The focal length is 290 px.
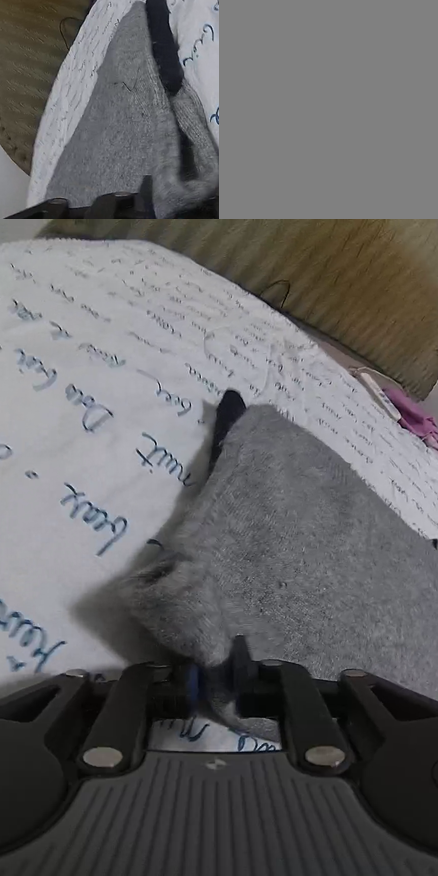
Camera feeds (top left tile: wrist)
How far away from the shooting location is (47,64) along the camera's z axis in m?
1.275

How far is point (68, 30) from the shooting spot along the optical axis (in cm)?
130.1

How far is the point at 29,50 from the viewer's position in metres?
1.254

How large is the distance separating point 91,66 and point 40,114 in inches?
29.41

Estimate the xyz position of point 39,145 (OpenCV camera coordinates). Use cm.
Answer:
(-24.1, 12.0, 98.2)

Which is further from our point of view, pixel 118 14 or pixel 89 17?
pixel 89 17

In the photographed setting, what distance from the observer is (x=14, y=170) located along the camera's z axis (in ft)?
4.094

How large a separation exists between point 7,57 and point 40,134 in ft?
1.374

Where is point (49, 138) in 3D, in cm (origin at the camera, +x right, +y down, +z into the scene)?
(-17.3, 8.2, 83.4)

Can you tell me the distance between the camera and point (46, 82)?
4.178 ft

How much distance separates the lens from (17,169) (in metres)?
1.253

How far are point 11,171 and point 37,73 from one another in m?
0.440

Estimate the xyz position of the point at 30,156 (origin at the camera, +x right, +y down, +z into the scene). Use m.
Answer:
(-0.351, 0.198, 1.249)

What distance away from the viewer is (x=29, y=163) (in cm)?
124.8

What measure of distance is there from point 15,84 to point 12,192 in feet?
1.540

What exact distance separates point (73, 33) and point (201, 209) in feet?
4.208

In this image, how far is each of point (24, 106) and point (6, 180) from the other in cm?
33.4

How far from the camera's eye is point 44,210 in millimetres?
89

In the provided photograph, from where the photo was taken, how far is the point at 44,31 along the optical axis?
1272 mm
